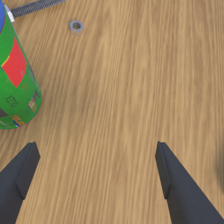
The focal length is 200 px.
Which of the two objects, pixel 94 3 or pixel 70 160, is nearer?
pixel 70 160

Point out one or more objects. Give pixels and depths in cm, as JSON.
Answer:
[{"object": "bolt", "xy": [31, 8], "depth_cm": 24.3}, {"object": "nut", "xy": [77, 25], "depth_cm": 25.5}]

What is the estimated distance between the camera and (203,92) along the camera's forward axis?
0.834 feet

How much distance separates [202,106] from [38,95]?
0.627 ft

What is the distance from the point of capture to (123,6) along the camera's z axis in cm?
28.2

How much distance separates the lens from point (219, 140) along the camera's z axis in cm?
23.5

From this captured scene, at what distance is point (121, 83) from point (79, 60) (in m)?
0.059

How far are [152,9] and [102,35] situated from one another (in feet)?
0.296

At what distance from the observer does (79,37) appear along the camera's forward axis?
254 mm

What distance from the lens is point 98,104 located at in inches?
8.96

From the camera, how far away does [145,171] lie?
211mm

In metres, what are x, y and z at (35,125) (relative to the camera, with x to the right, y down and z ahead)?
(-0.080, 0.014, 0.209)

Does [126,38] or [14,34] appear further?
[126,38]

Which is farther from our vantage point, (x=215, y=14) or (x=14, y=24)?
(x=215, y=14)

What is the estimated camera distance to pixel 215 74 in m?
0.266

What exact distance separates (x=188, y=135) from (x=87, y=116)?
11.9 centimetres

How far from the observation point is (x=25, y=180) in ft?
0.383

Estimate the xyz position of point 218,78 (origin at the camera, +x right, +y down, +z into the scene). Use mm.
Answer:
(141, -44, 265)
